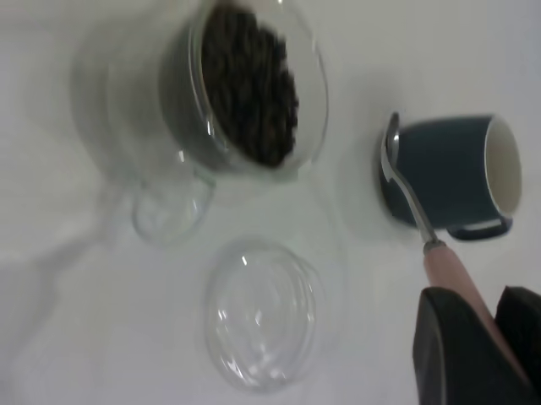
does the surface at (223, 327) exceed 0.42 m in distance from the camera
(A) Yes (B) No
(B) No
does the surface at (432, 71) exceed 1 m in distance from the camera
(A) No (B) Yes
(A) No
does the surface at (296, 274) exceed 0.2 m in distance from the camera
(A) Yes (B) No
(A) Yes
